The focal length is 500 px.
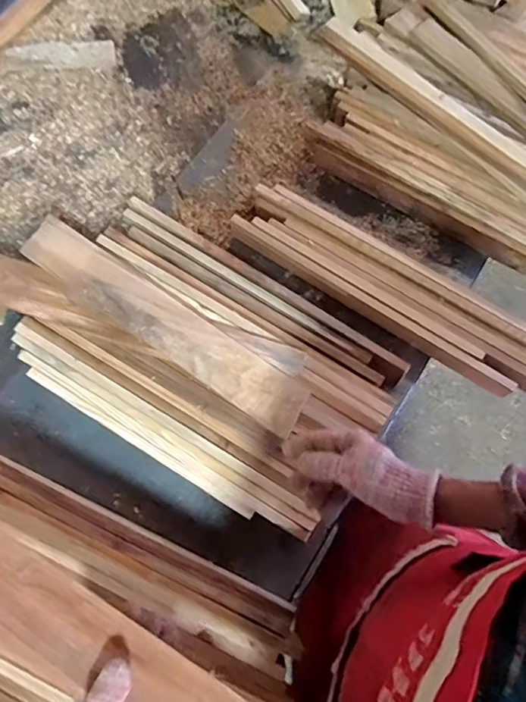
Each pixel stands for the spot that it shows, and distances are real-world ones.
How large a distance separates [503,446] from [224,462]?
0.994 meters

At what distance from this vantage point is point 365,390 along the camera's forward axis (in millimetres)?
692

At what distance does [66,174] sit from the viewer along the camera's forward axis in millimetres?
859

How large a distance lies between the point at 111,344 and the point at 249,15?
70.4cm

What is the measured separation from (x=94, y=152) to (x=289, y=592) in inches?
30.57

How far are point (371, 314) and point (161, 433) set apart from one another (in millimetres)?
360

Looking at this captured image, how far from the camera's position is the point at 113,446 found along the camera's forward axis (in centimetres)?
72.4

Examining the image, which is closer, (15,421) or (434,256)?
(15,421)

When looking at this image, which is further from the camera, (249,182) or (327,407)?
(249,182)

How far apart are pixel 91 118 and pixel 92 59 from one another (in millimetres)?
122

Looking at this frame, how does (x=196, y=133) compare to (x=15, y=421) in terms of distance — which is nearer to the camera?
(x=15, y=421)

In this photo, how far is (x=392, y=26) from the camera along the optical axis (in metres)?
0.884

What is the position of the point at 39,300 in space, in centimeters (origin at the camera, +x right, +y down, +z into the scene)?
(-31.8, -7.2, 71.3)

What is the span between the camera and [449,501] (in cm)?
46.8

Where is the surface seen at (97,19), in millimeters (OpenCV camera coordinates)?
(-318, -637, 962)

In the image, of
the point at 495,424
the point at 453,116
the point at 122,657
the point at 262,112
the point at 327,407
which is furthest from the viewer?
the point at 495,424

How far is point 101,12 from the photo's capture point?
96.8 cm

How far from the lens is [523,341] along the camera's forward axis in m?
0.723

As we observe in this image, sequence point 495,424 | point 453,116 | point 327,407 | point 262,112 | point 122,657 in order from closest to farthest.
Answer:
point 122,657, point 327,407, point 453,116, point 262,112, point 495,424

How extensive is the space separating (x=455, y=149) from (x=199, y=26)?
1.794 feet

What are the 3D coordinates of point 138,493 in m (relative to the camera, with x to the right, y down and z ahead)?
(-0.177, 0.203, 0.711)

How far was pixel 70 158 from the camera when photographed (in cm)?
87.0

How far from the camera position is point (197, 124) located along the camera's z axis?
0.896 meters
